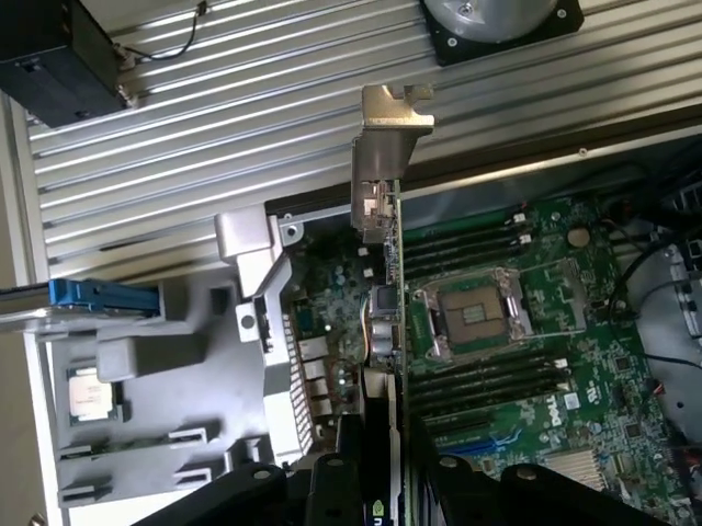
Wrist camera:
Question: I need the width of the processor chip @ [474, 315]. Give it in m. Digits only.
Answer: 0.054

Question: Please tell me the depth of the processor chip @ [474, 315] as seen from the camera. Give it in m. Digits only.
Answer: 0.400

